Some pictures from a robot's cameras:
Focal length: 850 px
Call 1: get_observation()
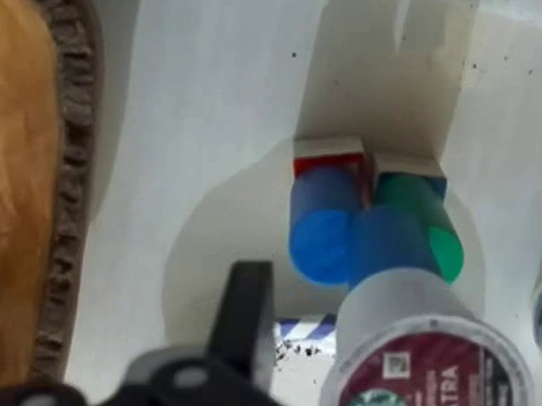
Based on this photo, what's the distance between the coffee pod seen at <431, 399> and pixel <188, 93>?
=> I'd say 20.8 cm.
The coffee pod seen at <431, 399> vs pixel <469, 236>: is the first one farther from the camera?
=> No
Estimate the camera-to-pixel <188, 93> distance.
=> Close to 36.9 cm.
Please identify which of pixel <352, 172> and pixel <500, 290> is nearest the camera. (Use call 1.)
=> Pixel <352, 172>, I think.
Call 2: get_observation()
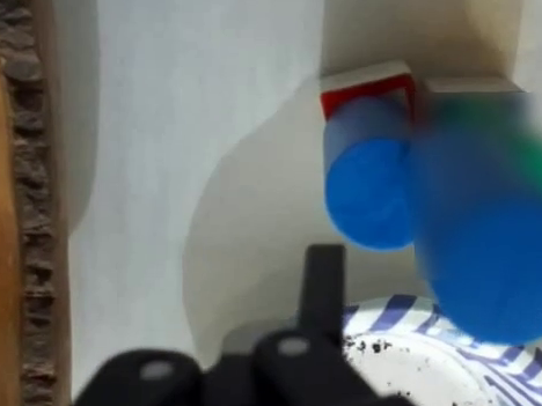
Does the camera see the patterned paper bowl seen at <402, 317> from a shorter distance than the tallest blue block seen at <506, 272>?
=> No
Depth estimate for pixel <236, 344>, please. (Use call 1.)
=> 12.7 cm, roughly.
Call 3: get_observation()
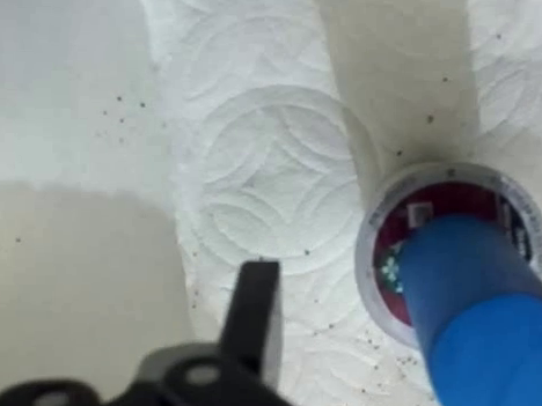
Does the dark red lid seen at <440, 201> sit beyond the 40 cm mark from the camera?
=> No
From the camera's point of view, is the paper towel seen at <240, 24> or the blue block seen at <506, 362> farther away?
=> My answer is the paper towel.
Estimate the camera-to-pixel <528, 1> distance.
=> 24.0 cm, roughly.
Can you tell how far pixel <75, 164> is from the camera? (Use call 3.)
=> Roughly 25.6 cm from the viewpoint.
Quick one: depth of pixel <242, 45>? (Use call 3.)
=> Maybe 24.4 cm.
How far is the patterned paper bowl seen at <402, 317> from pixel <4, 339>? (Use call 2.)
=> It's about 12.8 cm.
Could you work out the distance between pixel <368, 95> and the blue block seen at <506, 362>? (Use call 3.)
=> Close to 11.3 cm.
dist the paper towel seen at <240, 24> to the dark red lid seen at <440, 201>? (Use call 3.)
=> Estimated: 8.0 cm.
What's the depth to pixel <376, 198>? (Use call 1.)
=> Approximately 32.9 cm.
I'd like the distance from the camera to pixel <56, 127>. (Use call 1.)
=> Looks like 32.2 cm.
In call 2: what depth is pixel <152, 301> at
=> 31.9 cm.
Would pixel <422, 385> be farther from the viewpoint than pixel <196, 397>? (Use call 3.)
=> Yes
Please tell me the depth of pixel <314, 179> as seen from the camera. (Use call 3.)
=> The depth is 25.1 cm.
